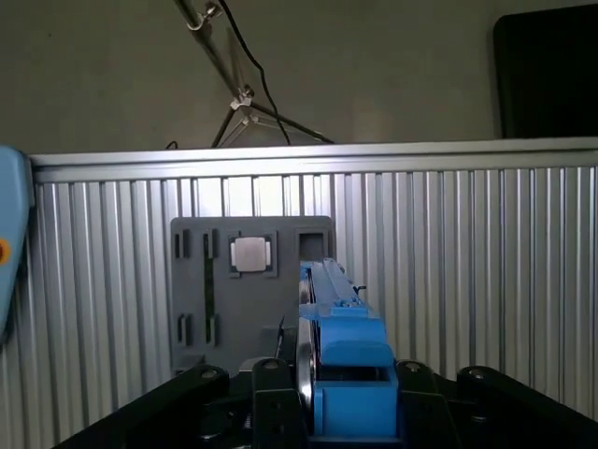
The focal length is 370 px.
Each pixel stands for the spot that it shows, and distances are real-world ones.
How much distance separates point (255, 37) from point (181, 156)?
973 mm

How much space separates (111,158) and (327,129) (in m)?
0.881

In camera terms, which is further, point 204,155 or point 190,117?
point 190,117

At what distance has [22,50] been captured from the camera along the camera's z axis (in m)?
1.260

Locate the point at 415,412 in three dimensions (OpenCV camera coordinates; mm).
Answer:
(29, 45, 91)

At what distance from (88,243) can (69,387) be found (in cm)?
18.8

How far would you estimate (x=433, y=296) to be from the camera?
0.480 m

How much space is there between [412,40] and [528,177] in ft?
3.263

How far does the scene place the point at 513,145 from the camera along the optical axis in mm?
467

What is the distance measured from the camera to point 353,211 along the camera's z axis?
0.481m

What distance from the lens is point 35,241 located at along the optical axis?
1.561 feet

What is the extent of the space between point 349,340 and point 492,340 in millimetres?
448

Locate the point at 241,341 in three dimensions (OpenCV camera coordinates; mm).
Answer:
(-73, 142, 469)

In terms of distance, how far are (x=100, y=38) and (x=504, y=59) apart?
134.8 centimetres

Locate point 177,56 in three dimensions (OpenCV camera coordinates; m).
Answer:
(-0.415, -0.589, 1.252)

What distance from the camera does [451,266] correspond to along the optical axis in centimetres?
48.1

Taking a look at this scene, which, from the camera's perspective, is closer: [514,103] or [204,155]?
[204,155]

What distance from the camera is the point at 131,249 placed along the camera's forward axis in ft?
1.563

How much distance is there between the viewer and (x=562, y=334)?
48.1 centimetres

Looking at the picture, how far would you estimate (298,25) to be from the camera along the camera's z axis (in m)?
1.267
